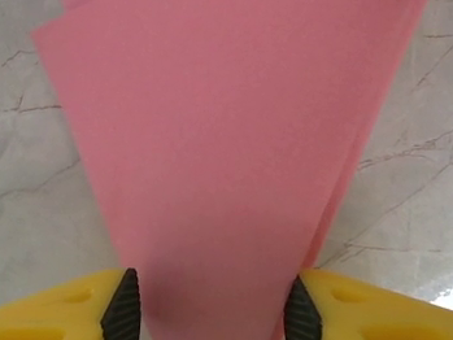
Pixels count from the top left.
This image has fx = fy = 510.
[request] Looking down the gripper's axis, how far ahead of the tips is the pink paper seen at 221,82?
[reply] 2.7 centimeters
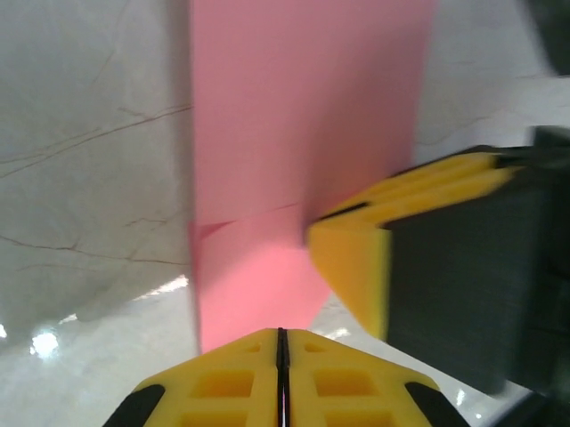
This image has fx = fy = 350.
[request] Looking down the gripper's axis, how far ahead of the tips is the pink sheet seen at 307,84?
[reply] 5.2 centimeters
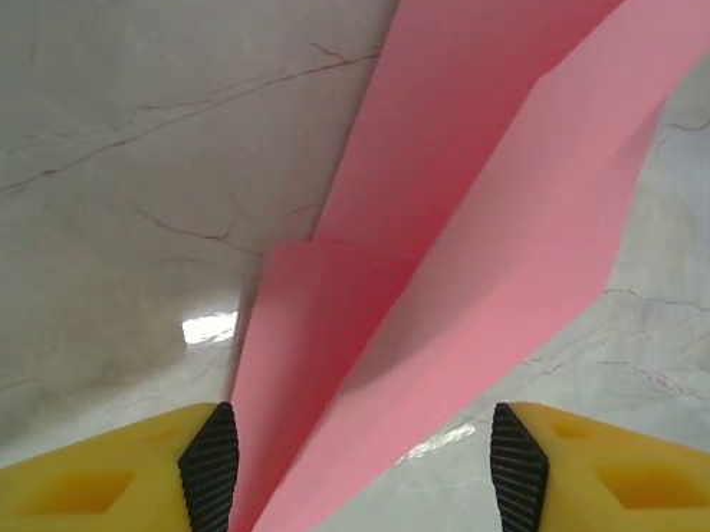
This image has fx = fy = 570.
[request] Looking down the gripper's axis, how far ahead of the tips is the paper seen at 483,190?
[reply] 5.0 centimeters
